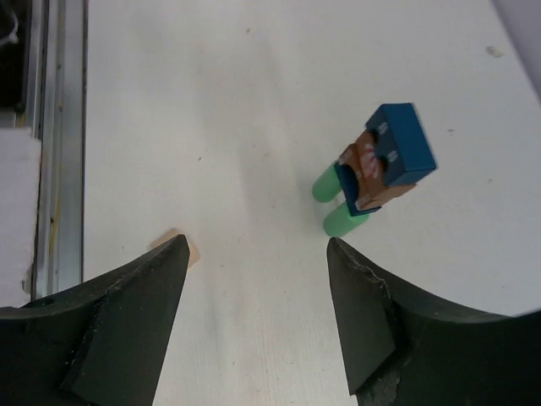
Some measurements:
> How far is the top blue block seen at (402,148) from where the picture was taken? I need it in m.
0.242 m
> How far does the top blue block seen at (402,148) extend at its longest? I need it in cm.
6.3 cm
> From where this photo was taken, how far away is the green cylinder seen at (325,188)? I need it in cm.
37.1 cm
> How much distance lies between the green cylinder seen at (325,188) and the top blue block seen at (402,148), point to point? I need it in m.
0.136 m
